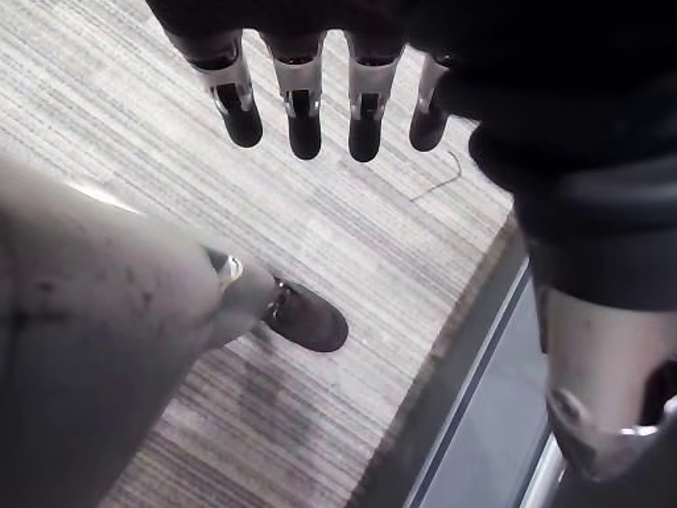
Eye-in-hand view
Input: Is the gap between the camera and the point at (x=268, y=312) smaller than 30 inches? Yes or no?
Output: Yes.
Input: Seen from the camera, which is farther off, the point at (x=378, y=366) or the point at (x=488, y=470)?
Output: The point at (x=378, y=366) is farther.
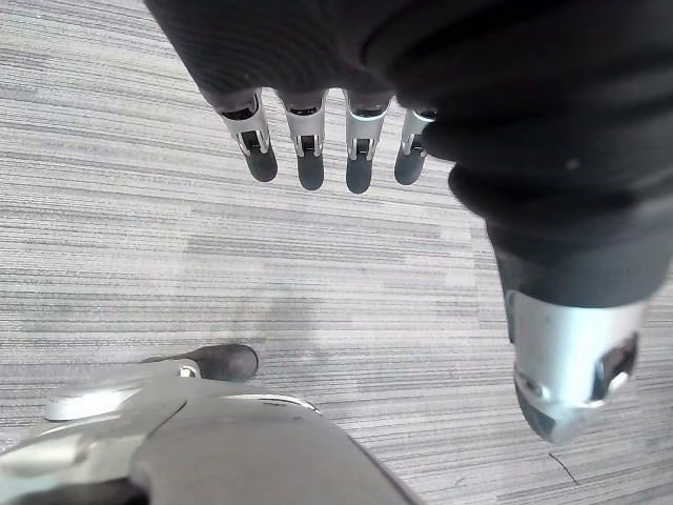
Input: Is the gap between the camera and the point at (x=70, y=149) smaller than 39 inches? Yes or no?
Output: Yes.
Input: Seen from the camera, which is farther off, the point at (x=276, y=38) or the point at (x=108, y=214)?
Output: The point at (x=108, y=214) is farther.
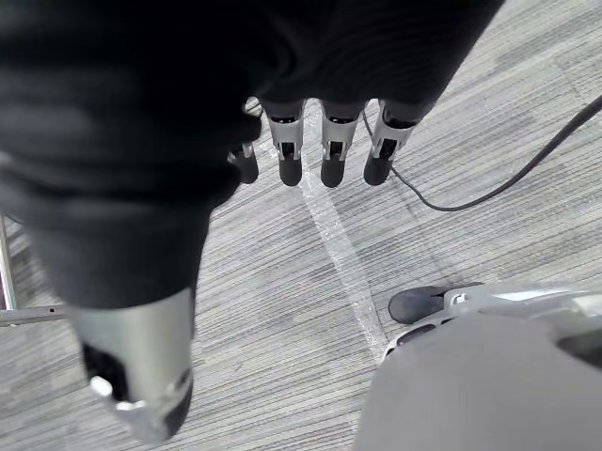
Input: Is the gap between the camera and the point at (x=230, y=256) smaller than 40 inches? Yes or no?
Output: Yes.
